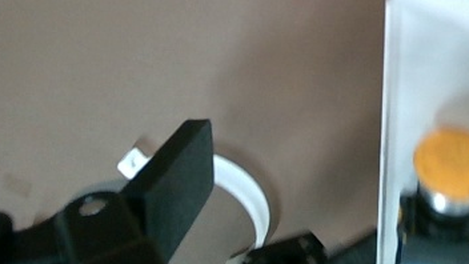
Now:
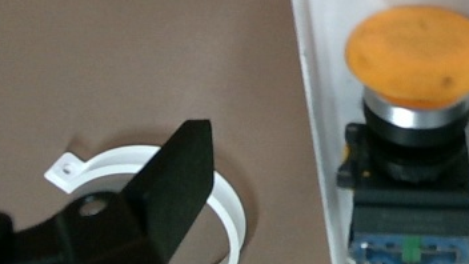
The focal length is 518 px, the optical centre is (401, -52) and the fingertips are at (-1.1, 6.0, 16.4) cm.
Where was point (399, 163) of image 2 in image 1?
[435, 226]
